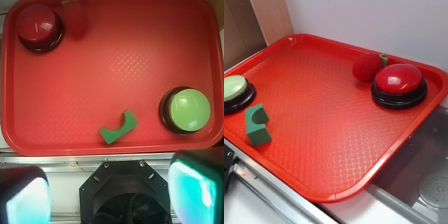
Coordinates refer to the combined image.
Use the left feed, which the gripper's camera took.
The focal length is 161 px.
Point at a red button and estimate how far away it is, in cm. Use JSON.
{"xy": [38, 27], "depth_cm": 26.1}
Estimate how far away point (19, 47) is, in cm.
29.1
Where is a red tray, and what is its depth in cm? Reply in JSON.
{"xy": [108, 59], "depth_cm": 29.6}
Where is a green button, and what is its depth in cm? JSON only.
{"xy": [188, 109], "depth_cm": 26.2}
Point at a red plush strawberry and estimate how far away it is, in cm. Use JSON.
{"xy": [75, 17], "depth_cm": 26.7}
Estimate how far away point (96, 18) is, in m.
0.299
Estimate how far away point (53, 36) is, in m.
0.276
